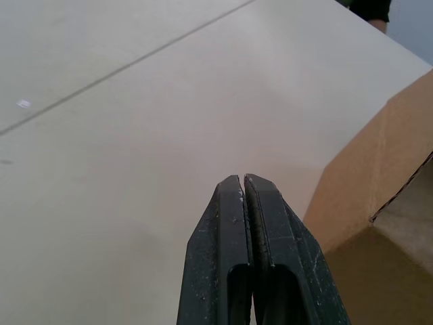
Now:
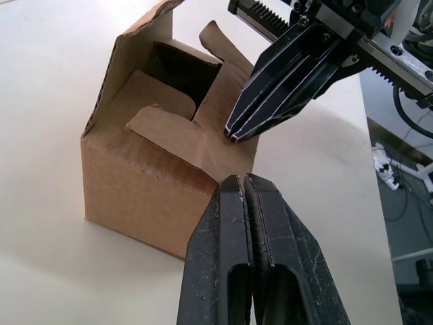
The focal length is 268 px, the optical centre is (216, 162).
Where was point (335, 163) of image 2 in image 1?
out of view
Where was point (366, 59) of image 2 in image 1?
out of view
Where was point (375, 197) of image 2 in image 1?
out of view
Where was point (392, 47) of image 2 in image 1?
out of view
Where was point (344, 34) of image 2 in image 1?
out of view
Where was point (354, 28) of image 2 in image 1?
out of view
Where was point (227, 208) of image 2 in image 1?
on the gripper
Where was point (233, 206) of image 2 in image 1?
on the gripper
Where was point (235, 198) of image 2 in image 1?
on the gripper
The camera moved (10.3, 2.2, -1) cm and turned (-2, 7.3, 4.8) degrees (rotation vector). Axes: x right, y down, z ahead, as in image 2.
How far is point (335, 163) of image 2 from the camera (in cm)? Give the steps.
In image 1: out of view, so can't triangulate
Depth ~ 27.6 cm
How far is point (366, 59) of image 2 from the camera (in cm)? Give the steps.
In image 1: out of view, so can't triangulate
Depth ~ 13.6 cm
